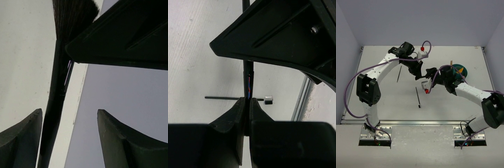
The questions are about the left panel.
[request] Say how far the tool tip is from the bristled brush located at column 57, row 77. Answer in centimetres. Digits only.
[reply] 5.0
